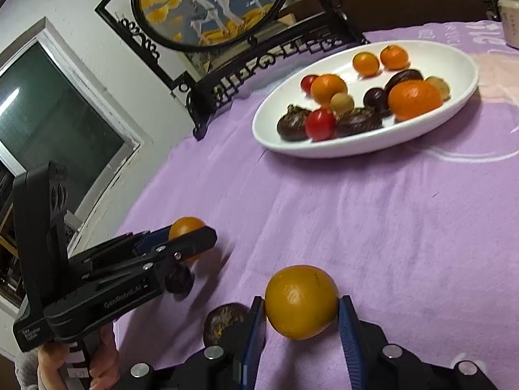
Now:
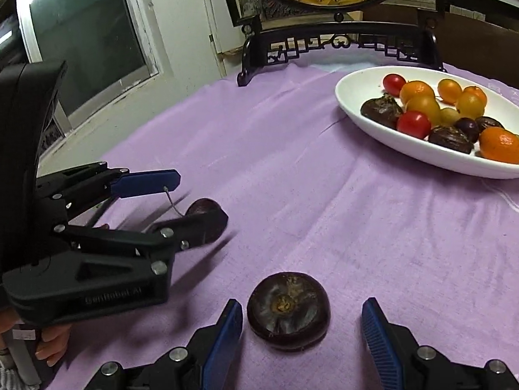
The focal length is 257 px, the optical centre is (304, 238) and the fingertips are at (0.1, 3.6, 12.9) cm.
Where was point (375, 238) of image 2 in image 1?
[296, 251]
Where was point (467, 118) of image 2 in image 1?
[374, 88]
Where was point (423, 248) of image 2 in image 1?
[338, 246]
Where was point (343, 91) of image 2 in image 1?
[259, 120]
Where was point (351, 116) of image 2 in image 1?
[264, 145]
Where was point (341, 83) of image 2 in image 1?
[260, 112]
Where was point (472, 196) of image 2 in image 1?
[393, 168]
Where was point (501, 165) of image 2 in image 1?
[414, 122]
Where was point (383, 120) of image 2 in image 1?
[294, 133]
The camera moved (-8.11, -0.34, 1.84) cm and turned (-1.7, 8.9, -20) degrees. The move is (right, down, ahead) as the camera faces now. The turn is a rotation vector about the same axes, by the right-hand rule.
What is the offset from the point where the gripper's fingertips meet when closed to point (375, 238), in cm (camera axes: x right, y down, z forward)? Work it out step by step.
In image 1: (296, 251)
Lens distortion: small
Corrected for the turn = (296, 251) rotated by (1.7, -8.9, 20) degrees = (254, 233)
Parallax in x = 254 − 375 = -121 px
Pixels from centre = 254 − 304 = -50 px
Depth = (focal length × move right − pixels from centre × move ahead) ÷ parallax = (257 × (-8.11) − (-50) × 1.84) ÷ (-121) = (-2084.27 − (-92)) ÷ (-121) = -1992.27 ÷ (-121) = 16.5 cm
Right of the camera ≈ 4.7 cm
Down from the camera ≈ 0.0 cm
Offset = (right, down, depth) − fingertips = (4.7, 0.0, 16.5) − (0.1, 3.6, 12.9) = (4.6, -3.6, 3.6) cm
Between the fingers? no
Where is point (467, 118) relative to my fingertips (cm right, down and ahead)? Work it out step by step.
In image 1: (374, 88)
Lens distortion: too large to triangulate
Depth by eye ≈ 19.5 cm
Right of the camera ≈ 16.2 cm
Down from the camera ≈ -11.8 cm
Offset = (right, down, depth) − fingertips = (16.2, -11.8, 19.5) − (0.1, 3.6, 12.9) = (16.1, -15.4, 6.6) cm
Between the fingers? no
